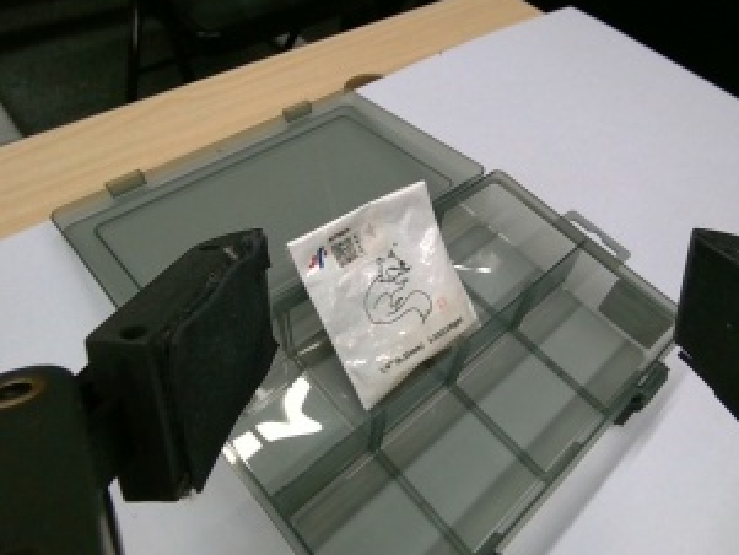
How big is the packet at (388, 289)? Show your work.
Real size ≈ 7.6 cm
Endpoints: (353, 212), (421, 359)
Apparent size = √((421 − 353)² + (359 − 212)²) = 162 px
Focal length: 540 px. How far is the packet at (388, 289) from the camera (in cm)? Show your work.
Depth = focal length × real size / apparent size = 540 × 7.6 / 162 = 25.3 cm
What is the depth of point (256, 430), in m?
0.232
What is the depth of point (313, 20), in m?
0.992
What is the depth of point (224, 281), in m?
0.083
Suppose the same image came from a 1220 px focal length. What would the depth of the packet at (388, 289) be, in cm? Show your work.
Depth = focal length × real size / apparent size = 1220 × 7.6 / 162 = 57.2 cm
